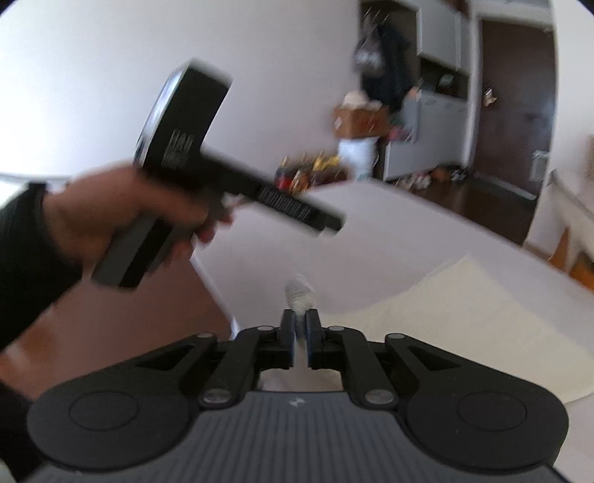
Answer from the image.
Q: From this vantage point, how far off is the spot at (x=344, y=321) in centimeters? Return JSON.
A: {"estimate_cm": 24.0}
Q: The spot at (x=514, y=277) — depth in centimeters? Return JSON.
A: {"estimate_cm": 28.1}
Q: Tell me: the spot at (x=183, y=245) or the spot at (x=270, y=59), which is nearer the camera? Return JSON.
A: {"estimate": "spot at (x=183, y=245)"}
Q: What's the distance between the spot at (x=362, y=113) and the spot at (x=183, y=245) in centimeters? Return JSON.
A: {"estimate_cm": 195.1}
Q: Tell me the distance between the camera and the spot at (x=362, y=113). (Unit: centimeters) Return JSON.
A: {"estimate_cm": 178.8}
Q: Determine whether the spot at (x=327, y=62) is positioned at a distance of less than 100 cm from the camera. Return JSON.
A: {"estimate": false}
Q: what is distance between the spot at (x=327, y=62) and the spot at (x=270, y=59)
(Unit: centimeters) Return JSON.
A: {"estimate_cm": 49.6}
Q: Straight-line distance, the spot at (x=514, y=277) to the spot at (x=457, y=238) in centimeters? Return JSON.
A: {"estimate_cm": 11.2}
